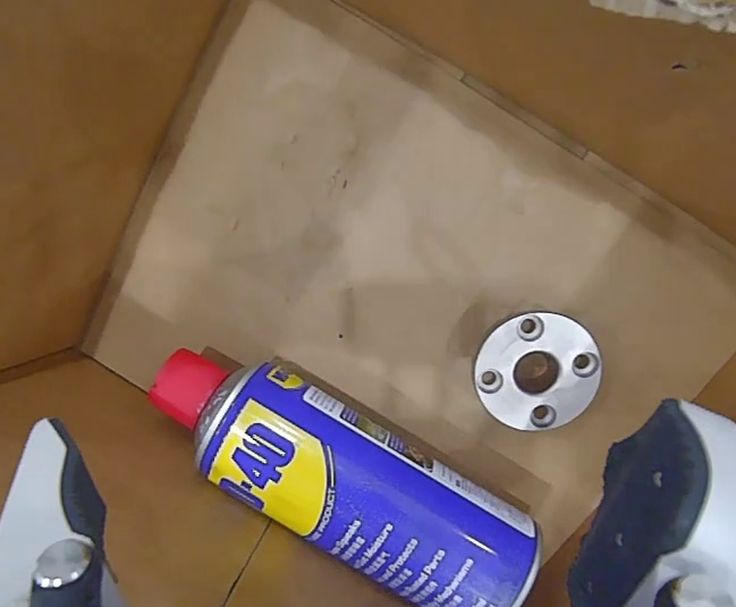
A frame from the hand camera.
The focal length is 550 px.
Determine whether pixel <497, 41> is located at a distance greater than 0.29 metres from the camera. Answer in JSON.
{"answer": false}
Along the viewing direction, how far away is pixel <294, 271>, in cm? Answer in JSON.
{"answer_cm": 27.9}
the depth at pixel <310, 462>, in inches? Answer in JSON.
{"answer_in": 8.9}
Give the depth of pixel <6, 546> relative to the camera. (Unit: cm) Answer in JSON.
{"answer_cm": 8.2}
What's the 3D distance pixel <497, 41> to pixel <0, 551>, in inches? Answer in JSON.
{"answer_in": 8.1}
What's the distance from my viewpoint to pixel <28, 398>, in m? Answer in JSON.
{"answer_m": 0.238}
